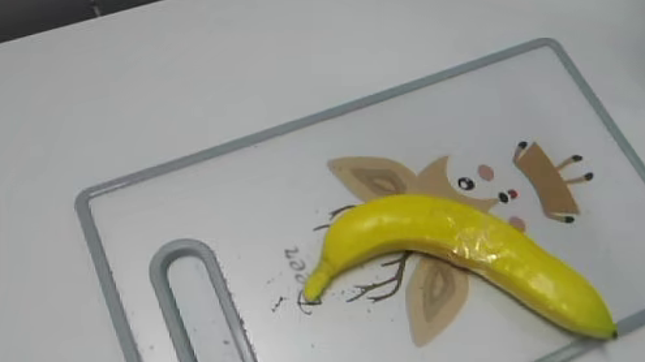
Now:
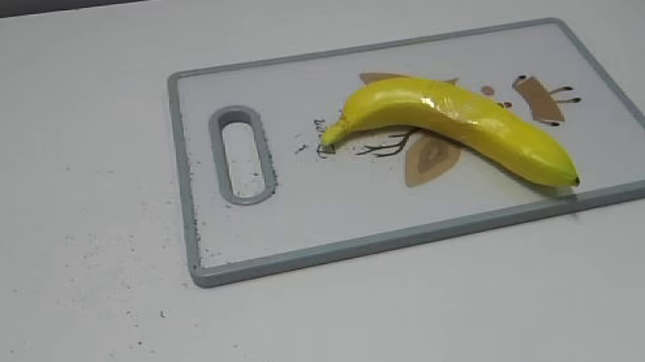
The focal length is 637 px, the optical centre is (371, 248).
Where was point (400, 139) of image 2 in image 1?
[395, 269]
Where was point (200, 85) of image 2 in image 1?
[120, 207]
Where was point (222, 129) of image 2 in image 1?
[167, 276]
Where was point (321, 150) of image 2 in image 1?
[303, 301]
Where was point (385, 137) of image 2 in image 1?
[376, 268]
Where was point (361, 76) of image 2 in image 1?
[330, 165]
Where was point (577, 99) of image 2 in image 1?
[589, 175]
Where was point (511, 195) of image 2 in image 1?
[536, 339]
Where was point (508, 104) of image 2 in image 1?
[513, 194]
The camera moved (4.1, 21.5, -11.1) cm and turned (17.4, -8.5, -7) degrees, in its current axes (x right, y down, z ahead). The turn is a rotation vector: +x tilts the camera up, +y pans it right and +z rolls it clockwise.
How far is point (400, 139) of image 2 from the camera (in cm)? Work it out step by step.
Match in image 1: (395, 269)
Lens distortion: small
Without the rotation = (395, 269) rotated by (-17.4, 8.5, 7) degrees = (480, 482)
Shift in y = 482 - 139 = 343 px
Pixels from centre = 482 - 248 = 234 px
Depth = (focal length * move down - pixels from centre * move ahead) / shift = (637 * 21.5 - 234 * (-11.1)) / 343 = (13695.5 - (-2597.4)) / 343 = 16292.9 / 343 = 47.5 cm
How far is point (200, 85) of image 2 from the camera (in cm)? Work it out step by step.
Match in image 1: (120, 207)
Lens distortion: small
Without the rotation = (120, 207) rotated by (-17.4, 8.5, 7) degrees = (215, 376)
Shift in y = 376 - 85 = 291 px
Pixels from centre = 376 - 248 = 128 px
Depth = (focal length * move down - pixels from centre * move ahead) / shift = (637 * 21.5 - 128 * (-11.1)) / 291 = (13695.5 - (-1420.8)) / 291 = 15116.3 / 291 = 51.9 cm
